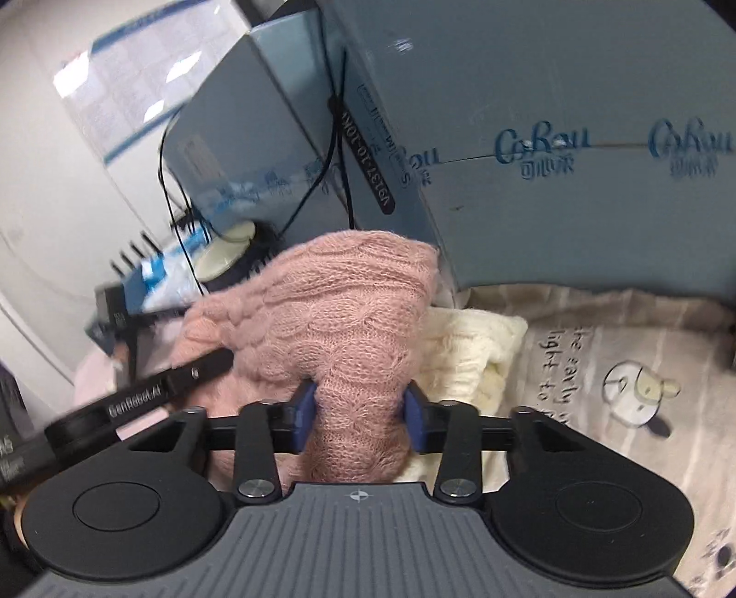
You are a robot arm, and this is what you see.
**Depth of point (x=555, y=374) from the viewer? No need to be exact. Tell me briefly.**
Somewhere near 191 millimetres.

**Does this frame include the pink knit sweater?**
yes

**Depth estimate for point (x=362, y=387), please. No need to be exact. Tell me briefly.**
Looks like 123 millimetres.

**Could you estimate how far the beige printed cloth at (x=621, y=368) is from the camera? No need to be exact. Tell me briefly.**
I'd estimate 163 millimetres.

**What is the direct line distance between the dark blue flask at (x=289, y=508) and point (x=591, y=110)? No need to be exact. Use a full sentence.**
This image doesn't seem to have a dark blue flask in it.

